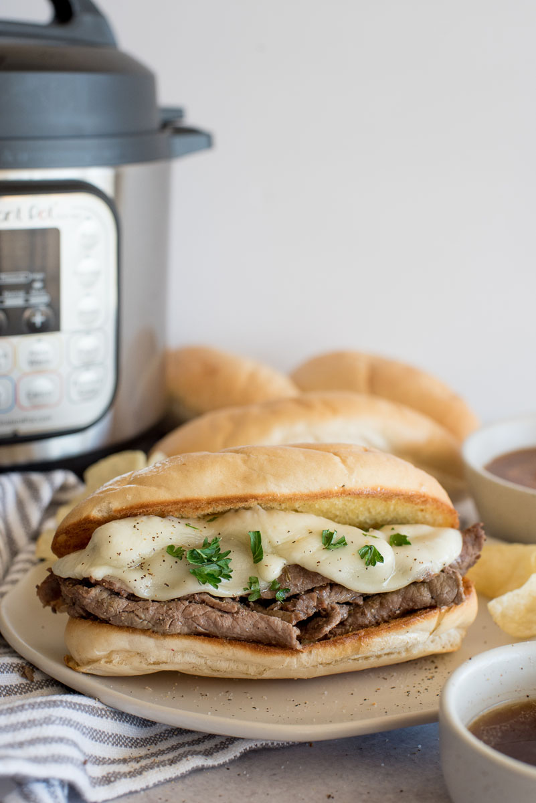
> How far is the bottom half of bun at pixel 264,658 from the sliced roast beef at pixel 265,614 in cm?
Looks like 1.7 cm.
> Between the top half of bun at pixel 270,488 and the french dip sandwich at pixel 262,566, which object is physically bigger?
The french dip sandwich comes out bigger.
> From the image, estimate how long the melted white cheese at pixel 281,549 really is. Measure in cm.
It comes to about 16.1 cm.
> Can you measure the french dip sandwich at pixel 262,566 to the top half of bun at pixel 270,488 in cm?
Best guess: 3.1 cm.
> Guess the length of the bottom half of bun at pixel 264,658. Measure in cm.
My estimate is 15.7 cm.
> Determine the length of the sliced roast beef at pixel 265,614. Measure in cm.
Somewhere around 16.6 cm.
